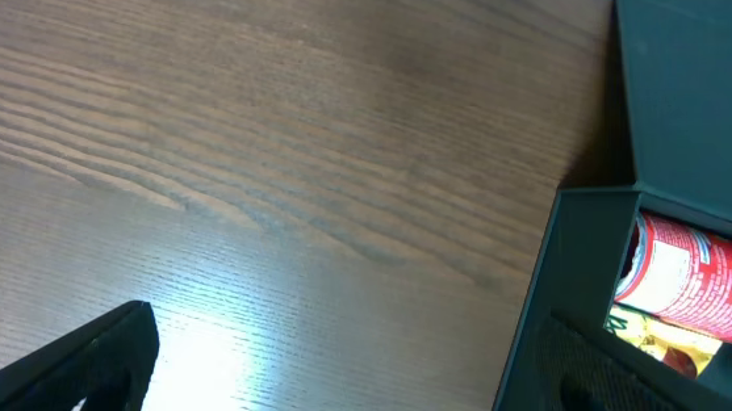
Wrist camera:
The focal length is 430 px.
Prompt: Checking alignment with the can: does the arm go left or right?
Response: Right

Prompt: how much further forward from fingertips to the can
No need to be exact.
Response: ~0.13 metres

